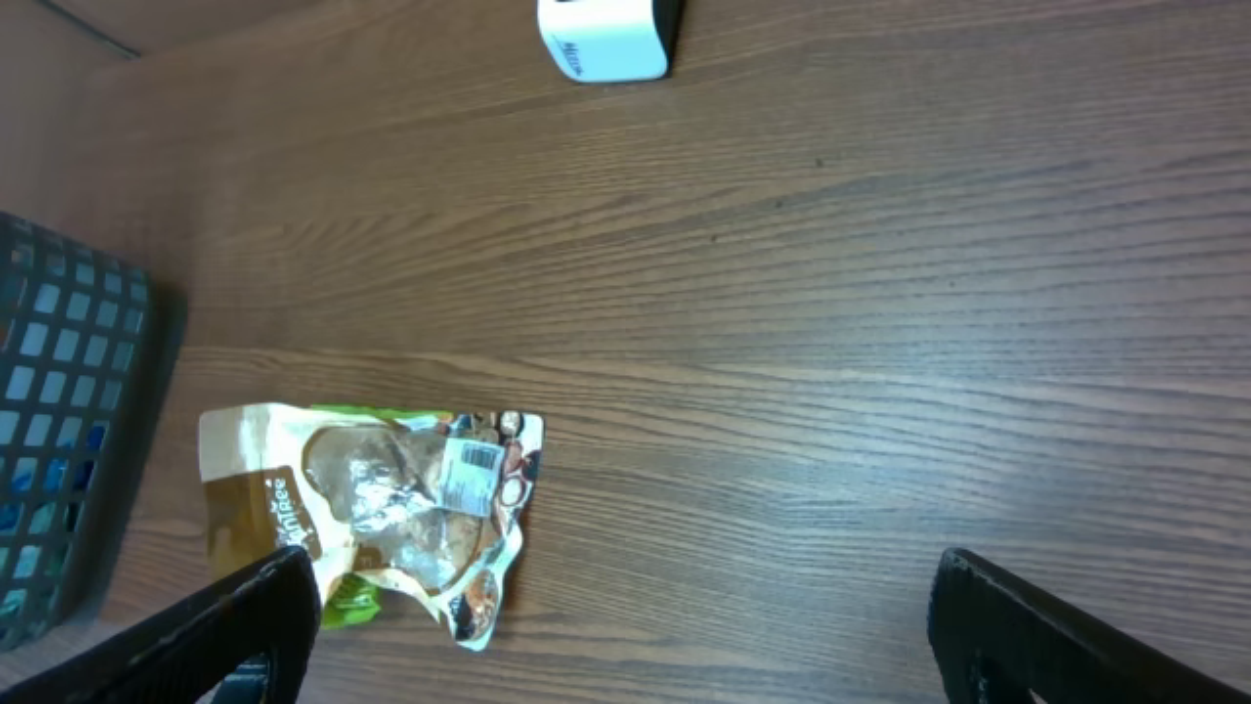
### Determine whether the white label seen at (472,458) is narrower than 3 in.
Yes

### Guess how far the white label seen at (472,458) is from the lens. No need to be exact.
The depth is 17 in.

